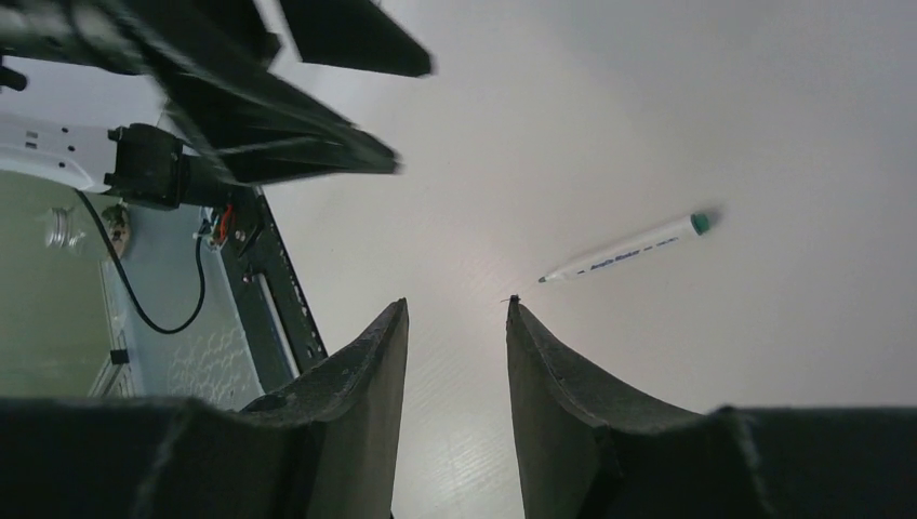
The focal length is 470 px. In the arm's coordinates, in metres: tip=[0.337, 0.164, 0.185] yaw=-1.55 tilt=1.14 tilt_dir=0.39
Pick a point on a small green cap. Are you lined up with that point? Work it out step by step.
Small green cap: pixel (699, 218)
Where the gripper would land if it went straight down: (634, 313)
Offset right in the picture ≈ 0.040 m
Offset up in the picture ≈ 0.054 m
Picture right, in the arm's axes = (cos(yaw), sin(yaw)) = (cos(-1.55), sin(-1.55)) = (0.021, -1.000)
Picture up, in the arm's axes = (-sin(yaw), cos(yaw)) = (1.000, 0.021)
Move = offset right · picture right + offset up · picture up = 0.040 · (0.021, -1.000) + 0.054 · (1.000, 0.021) = (0.055, -0.039) m
Goal = tip + move = (0.337, 0.164) + (0.055, -0.039) = (0.392, 0.125) m
Distance to move = √(0.055² + (-0.039)²) = 0.067 m
Lined up (within 0.02 m)? 0.067 ≥ 0.02, so no
